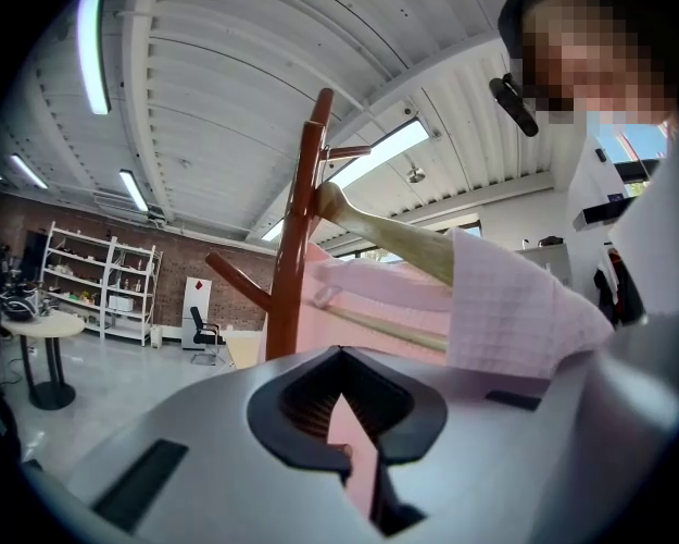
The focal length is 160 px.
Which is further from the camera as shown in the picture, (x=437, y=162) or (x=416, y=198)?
(x=416, y=198)

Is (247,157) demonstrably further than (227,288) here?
No

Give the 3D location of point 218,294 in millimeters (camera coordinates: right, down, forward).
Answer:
(-2997, 559, 3537)

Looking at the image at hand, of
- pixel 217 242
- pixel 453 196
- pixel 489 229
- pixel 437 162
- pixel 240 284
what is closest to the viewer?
pixel 240 284

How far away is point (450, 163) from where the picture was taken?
1.52m

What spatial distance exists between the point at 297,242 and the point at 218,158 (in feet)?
8.04

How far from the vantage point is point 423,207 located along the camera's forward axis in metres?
2.50

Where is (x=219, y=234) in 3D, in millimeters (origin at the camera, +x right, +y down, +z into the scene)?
(-2959, -924, 3492)

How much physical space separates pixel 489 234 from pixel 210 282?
508.7cm

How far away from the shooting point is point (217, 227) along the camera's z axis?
339.6cm

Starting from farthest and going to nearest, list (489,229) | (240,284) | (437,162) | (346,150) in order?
(489,229)
(437,162)
(346,150)
(240,284)

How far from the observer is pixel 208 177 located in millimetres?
1841

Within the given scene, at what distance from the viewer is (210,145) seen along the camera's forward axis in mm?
1315

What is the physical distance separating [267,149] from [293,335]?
7.024ft

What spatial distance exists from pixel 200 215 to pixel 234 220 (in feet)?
2.56

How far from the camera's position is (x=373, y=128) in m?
1.26

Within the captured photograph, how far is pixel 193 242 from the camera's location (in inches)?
124.29

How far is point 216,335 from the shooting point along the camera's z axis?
2.40 meters

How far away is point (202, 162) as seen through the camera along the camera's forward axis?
60.75 inches

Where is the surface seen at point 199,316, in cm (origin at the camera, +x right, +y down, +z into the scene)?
(-267.5, 84.6, 252.7)

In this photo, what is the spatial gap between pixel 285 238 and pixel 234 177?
264.9 cm

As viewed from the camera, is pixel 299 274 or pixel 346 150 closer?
pixel 299 274

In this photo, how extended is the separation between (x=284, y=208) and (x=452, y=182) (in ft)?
8.91
